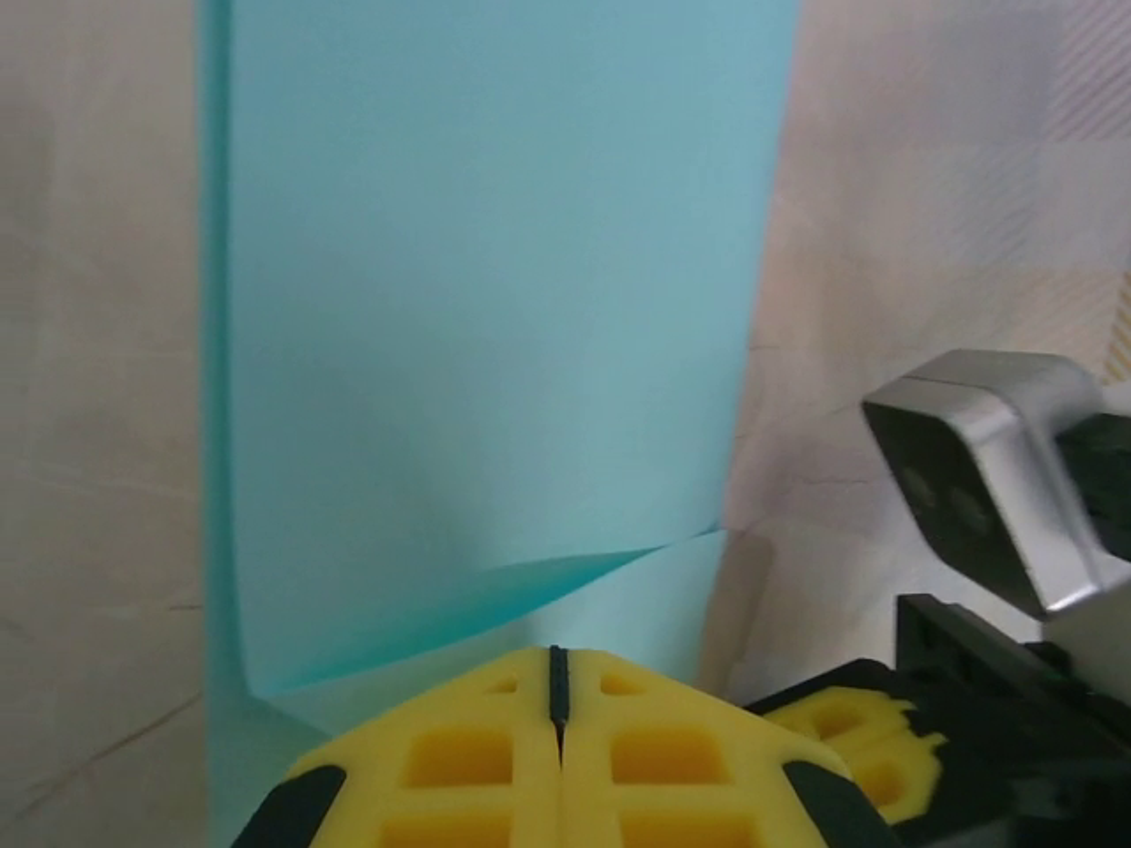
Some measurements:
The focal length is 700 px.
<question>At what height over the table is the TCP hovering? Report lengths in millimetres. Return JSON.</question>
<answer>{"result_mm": 15}</answer>
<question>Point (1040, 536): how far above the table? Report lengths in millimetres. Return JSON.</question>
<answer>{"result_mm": 52}</answer>
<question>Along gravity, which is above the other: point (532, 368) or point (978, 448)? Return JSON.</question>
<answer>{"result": "point (978, 448)"}</answer>
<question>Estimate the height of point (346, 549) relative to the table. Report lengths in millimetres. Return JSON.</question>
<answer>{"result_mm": 0}</answer>
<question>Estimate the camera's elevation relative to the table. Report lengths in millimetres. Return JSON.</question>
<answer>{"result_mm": 72}</answer>
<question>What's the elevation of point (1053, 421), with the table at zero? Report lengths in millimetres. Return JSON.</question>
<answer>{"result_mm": 50}</answer>
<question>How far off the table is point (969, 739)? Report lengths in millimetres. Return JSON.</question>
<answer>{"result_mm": 49}</answer>
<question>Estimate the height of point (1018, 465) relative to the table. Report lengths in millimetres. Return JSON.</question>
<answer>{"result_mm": 47}</answer>
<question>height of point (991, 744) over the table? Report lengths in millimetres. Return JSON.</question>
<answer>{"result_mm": 52}</answer>
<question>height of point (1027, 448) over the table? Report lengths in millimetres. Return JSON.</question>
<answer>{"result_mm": 48}</answer>
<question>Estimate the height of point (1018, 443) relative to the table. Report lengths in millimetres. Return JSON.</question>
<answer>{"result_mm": 47}</answer>
